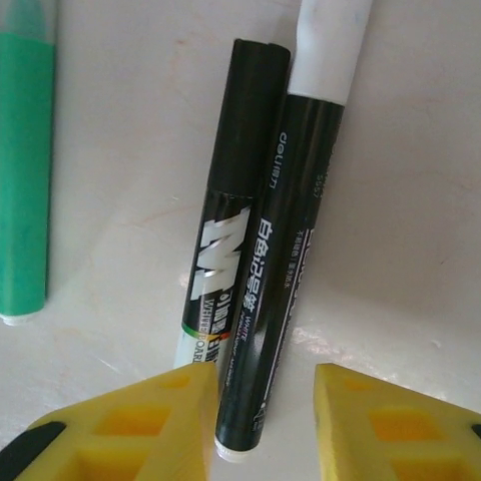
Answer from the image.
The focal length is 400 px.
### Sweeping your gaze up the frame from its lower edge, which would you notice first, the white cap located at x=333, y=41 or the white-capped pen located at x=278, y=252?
the white-capped pen

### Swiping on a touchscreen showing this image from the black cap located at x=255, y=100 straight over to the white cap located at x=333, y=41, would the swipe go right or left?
right

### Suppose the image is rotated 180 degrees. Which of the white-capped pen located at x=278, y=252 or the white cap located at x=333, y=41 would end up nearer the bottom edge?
the white cap

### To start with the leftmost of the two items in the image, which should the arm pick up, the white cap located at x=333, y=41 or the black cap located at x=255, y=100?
the black cap

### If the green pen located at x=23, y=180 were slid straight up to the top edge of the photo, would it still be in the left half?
yes

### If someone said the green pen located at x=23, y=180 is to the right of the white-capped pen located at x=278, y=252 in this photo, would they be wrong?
yes

